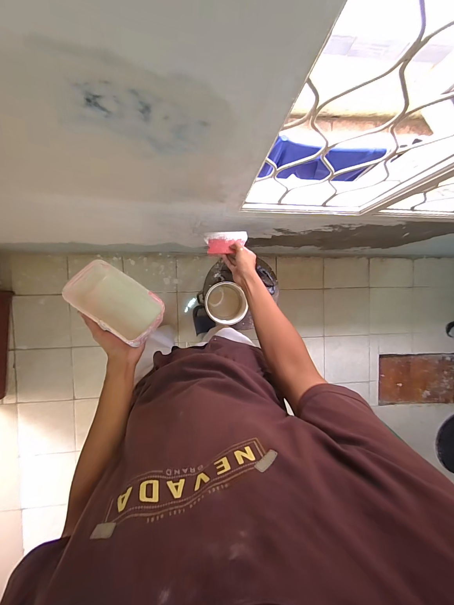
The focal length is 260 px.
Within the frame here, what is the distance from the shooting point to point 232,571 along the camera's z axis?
17.5 cm

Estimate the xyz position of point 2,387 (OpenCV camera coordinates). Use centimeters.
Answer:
(-120.8, 45.9, 140.9)

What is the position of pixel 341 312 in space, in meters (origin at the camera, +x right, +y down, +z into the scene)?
(0.704, 0.059, 1.607)

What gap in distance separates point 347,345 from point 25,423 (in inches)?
76.02

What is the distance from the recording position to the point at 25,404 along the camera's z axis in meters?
1.476

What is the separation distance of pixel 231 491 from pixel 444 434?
2219 millimetres

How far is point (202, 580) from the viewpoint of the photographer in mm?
174

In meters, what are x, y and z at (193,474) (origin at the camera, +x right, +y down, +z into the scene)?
(-0.035, 0.181, 0.275)

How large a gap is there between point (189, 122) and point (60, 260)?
1.318 meters

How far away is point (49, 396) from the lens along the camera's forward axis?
148.8cm

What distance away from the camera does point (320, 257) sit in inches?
60.19

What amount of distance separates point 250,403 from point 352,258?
147.1cm

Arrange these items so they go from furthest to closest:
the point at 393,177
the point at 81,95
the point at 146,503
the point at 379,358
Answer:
the point at 379,358 → the point at 393,177 → the point at 81,95 → the point at 146,503

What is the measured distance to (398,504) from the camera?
202 mm

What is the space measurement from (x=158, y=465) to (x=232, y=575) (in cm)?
13.6

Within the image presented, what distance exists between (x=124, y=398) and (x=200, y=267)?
110.1cm

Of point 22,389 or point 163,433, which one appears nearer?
point 163,433

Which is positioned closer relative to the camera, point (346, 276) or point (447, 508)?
point (447, 508)

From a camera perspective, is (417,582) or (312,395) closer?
(417,582)

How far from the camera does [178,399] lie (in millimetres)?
407

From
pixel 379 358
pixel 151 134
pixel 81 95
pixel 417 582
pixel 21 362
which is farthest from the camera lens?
pixel 379 358

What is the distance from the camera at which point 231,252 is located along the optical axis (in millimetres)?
711

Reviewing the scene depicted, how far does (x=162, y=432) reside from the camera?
338 millimetres
